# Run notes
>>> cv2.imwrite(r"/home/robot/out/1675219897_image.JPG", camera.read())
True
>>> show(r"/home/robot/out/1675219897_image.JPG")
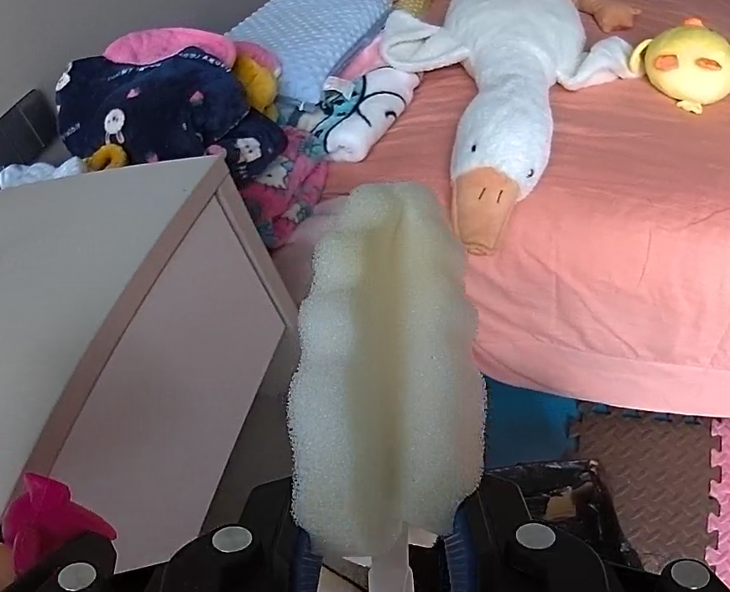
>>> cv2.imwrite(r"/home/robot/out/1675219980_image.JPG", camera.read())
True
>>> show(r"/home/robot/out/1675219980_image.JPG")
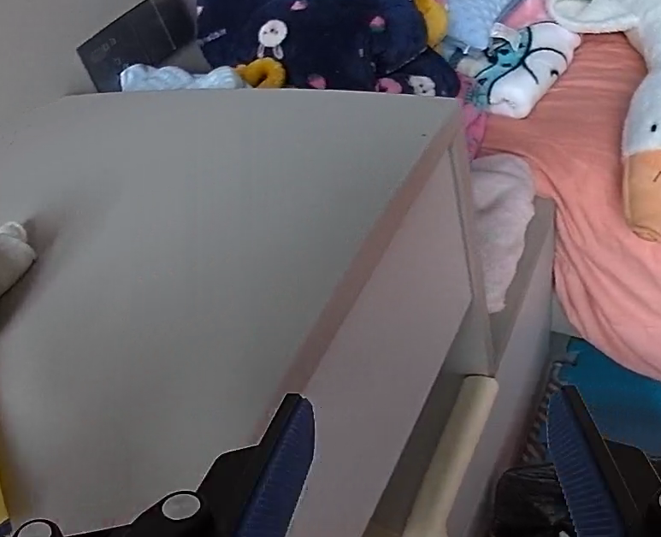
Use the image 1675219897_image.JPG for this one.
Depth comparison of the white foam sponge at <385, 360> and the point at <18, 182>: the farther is the point at <18, 182>.
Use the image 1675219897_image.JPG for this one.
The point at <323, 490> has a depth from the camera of 8.5 cm.
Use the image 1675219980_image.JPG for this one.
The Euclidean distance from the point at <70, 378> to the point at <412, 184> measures 20.3 cm.
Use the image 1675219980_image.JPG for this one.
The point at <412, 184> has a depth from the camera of 26.6 cm.
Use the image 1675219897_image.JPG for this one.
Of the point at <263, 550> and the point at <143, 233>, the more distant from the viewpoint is the point at <143, 233>.
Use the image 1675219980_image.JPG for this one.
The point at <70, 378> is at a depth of 24.1 cm.
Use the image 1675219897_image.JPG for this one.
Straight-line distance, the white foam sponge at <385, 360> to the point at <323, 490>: 2.6 cm.
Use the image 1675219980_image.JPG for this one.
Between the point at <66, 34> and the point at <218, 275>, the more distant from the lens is the point at <66, 34>.
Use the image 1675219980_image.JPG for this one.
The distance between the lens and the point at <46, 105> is 54.0 cm.
